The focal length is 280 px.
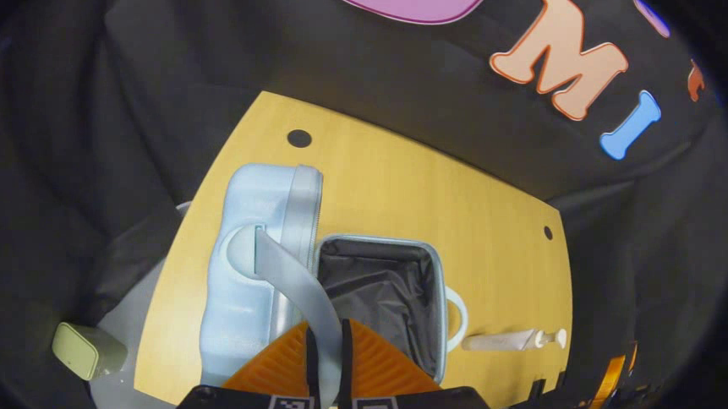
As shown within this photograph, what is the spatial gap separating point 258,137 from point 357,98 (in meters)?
0.245

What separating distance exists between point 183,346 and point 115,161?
0.630 meters

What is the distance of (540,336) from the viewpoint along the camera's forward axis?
34.5cm

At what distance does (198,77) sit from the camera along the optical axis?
0.506 m

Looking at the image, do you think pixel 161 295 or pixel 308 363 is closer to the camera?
pixel 308 363

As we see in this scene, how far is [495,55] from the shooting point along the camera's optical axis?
39.7 cm

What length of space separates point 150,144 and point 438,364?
3.222ft

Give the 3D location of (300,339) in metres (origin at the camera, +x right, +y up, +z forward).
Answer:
(-0.029, -0.072, 0.110)

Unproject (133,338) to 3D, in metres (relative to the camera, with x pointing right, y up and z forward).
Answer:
(-0.915, -0.609, 0.654)

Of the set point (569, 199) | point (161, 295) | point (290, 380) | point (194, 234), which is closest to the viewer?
point (290, 380)

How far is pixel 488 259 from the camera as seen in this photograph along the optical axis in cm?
60.6

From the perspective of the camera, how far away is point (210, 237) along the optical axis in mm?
393

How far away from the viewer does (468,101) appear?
1.730 ft

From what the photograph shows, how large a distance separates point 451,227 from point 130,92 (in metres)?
0.910

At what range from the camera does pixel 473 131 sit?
1.998 ft

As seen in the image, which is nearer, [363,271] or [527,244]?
[363,271]

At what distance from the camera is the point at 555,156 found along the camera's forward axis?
622 mm

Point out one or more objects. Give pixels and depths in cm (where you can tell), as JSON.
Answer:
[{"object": "small green box", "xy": [87, 349]}, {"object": "grey strap", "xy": [303, 285], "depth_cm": 11.5}, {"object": "wooden tabletop", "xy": [404, 193], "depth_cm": 61.0}, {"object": "suitcase", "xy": [336, 285], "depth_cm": 42.3}, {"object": "white tube", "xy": [501, 340], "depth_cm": 39.7}, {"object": "dark lined tray", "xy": [388, 295], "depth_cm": 43.4}]
